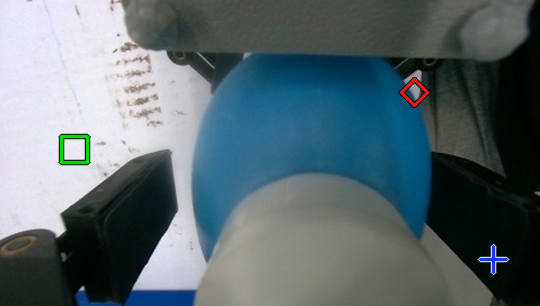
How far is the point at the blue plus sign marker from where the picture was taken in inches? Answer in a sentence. The camera sees the point at the blue plus sign marker at a depth of 3.1 in.
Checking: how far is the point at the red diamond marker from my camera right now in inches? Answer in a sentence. The point at the red diamond marker is at a depth of 9.1 in.
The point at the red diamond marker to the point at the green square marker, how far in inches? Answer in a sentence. The distance from the point at the red diamond marker to the point at the green square marker is 12.4 in.
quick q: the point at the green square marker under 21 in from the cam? yes
